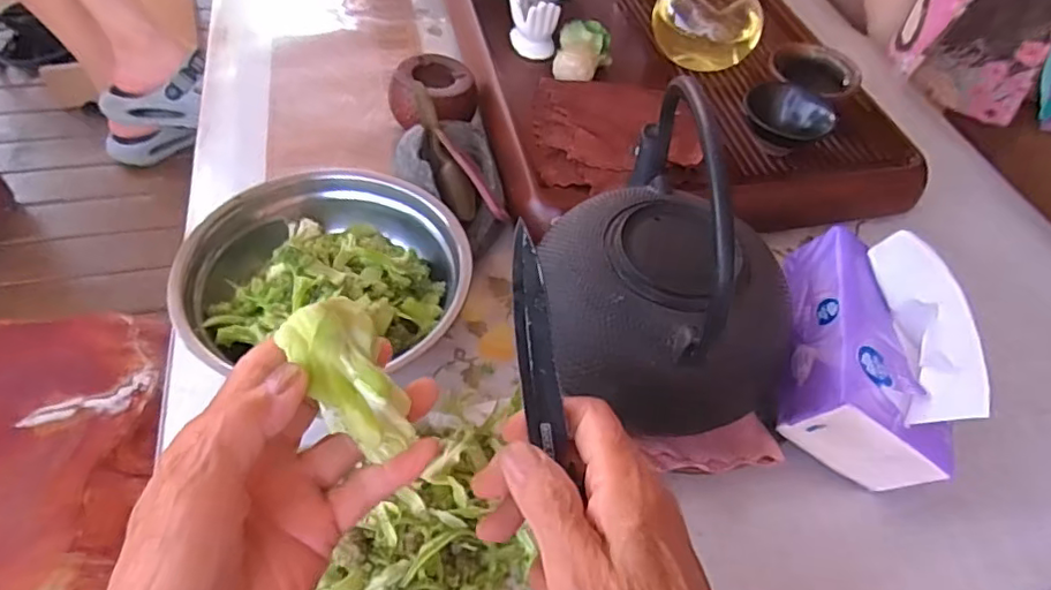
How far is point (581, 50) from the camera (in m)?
0.60
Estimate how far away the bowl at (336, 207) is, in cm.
47.7
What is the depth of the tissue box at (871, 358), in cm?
43.4
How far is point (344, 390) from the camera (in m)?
0.25
